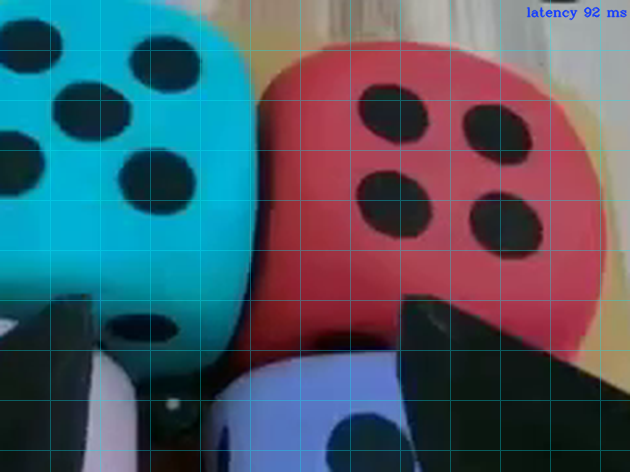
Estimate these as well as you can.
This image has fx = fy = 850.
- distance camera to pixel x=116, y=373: 170 mm
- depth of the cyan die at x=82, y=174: 176 mm
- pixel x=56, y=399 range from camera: 82 mm
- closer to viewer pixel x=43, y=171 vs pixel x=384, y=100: pixel x=43, y=171
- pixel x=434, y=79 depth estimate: 214 mm
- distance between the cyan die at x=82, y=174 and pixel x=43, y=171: 8 mm
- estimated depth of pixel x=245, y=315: 201 mm
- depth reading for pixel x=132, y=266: 174 mm
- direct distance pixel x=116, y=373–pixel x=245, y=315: 40 mm
